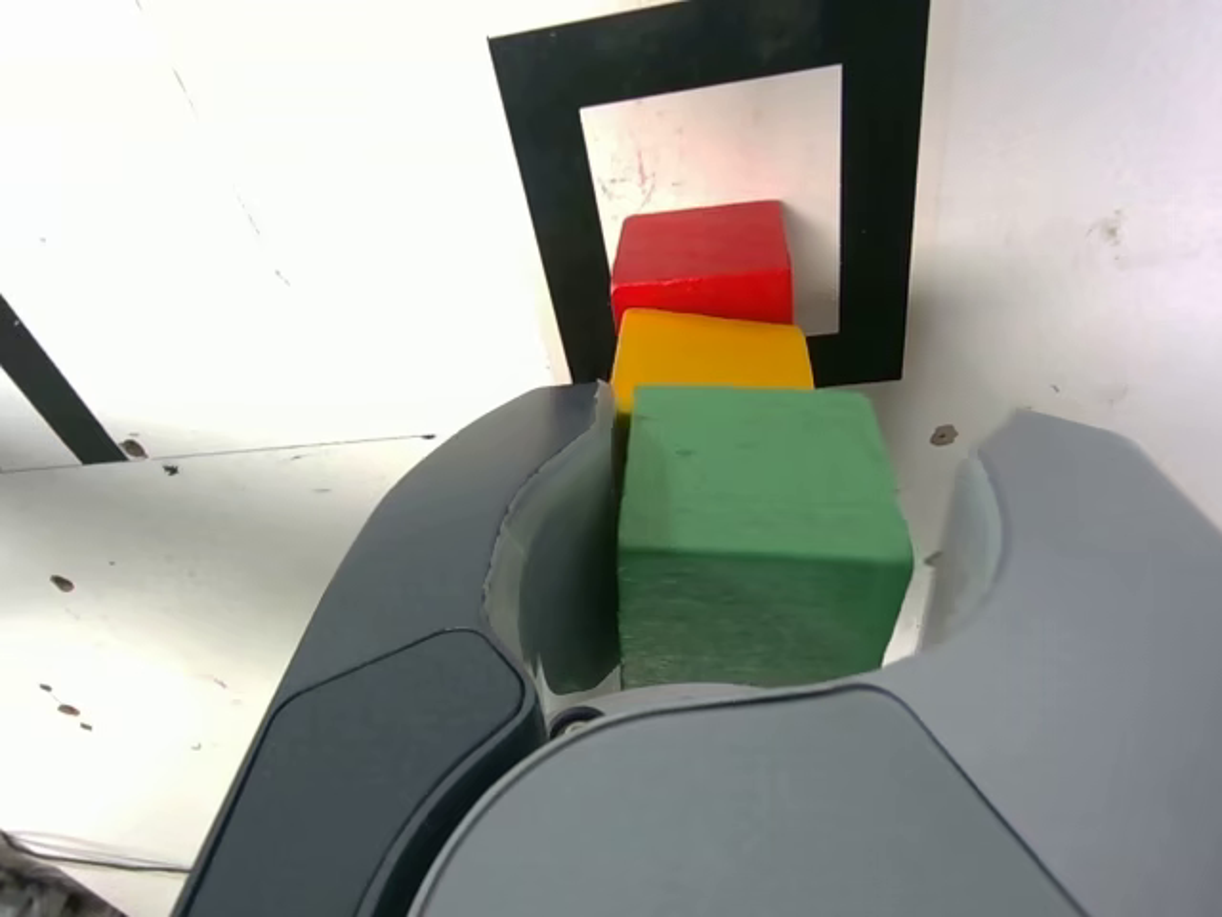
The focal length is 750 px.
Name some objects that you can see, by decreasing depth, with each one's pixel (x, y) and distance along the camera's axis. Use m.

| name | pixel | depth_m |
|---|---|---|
| red block | [732, 260] | 0.166 |
| yellow block | [653, 348] | 0.159 |

